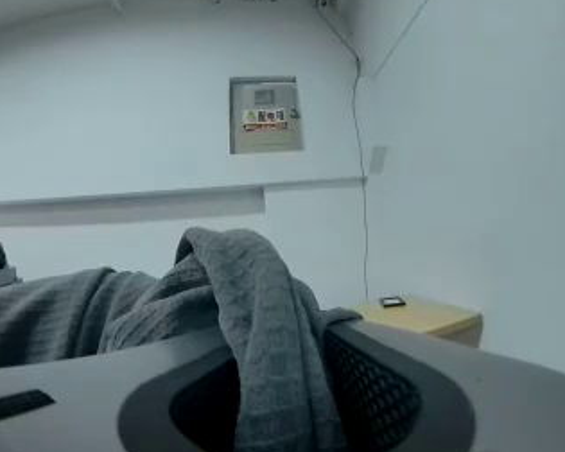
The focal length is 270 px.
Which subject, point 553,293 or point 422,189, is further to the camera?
point 422,189

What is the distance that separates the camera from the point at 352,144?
164.0cm

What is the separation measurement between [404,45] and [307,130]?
76.9cm

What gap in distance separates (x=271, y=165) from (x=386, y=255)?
91.9 cm

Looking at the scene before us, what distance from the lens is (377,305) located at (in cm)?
135.7

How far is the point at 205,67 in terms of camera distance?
159.0cm

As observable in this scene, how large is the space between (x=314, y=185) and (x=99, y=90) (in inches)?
62.12

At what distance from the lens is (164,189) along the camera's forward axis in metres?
1.503

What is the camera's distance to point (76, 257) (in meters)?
1.528

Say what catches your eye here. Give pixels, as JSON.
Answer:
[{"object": "fabric", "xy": [260, 347]}]

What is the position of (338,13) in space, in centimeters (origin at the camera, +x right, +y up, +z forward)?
(42.4, 171.4, 173.7)

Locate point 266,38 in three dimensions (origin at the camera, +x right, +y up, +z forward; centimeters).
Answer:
(-14.4, 133.5, 165.2)

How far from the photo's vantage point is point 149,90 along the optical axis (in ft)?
5.050

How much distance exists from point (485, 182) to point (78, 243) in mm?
2184

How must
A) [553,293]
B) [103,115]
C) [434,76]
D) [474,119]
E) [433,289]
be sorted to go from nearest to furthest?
[553,293]
[474,119]
[434,76]
[433,289]
[103,115]

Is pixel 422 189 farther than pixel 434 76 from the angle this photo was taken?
Yes

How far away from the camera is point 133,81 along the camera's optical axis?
1.531 meters

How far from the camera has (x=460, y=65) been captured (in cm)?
83.1
